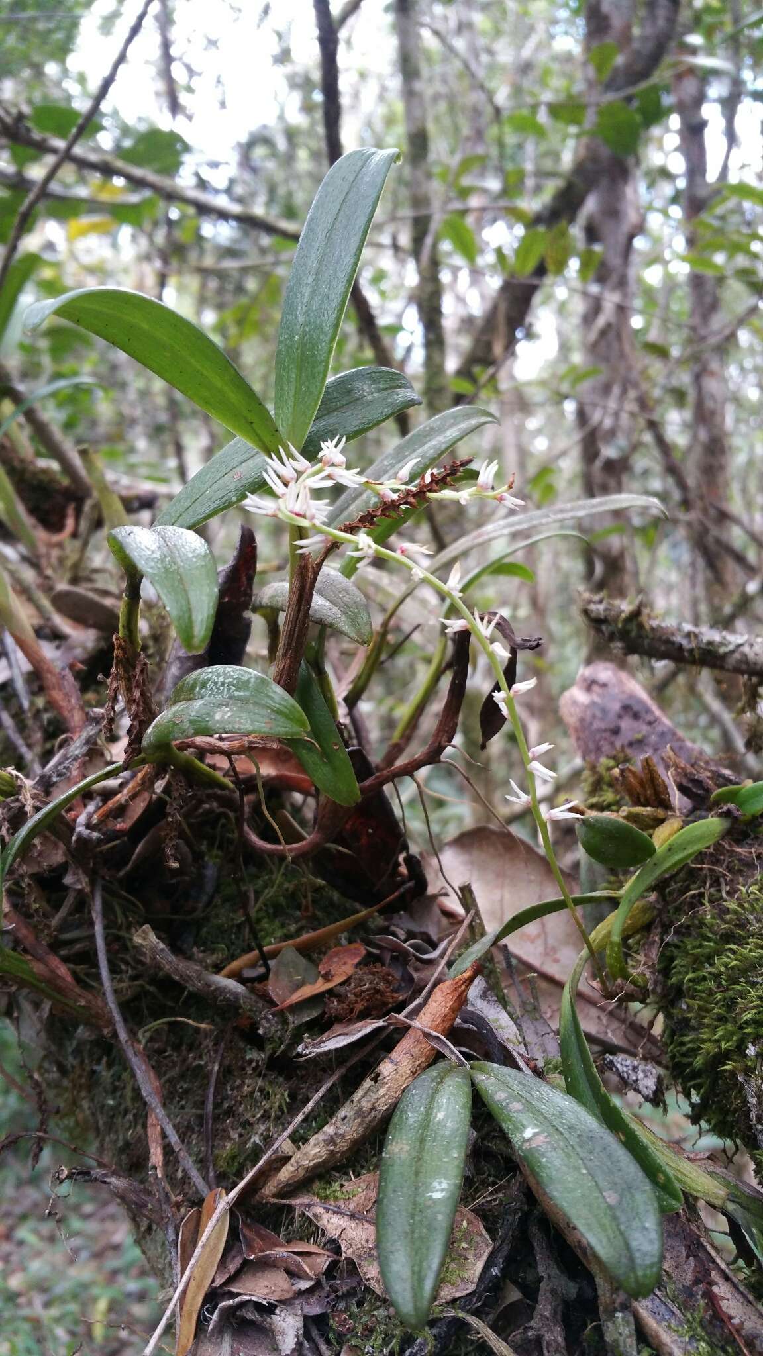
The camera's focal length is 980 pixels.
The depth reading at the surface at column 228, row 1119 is 31cm.
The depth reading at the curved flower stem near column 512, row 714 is 26cm.
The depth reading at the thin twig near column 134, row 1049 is 32cm.
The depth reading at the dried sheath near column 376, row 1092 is 28cm.
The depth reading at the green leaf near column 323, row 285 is 30cm.
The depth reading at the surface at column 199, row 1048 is 33cm.
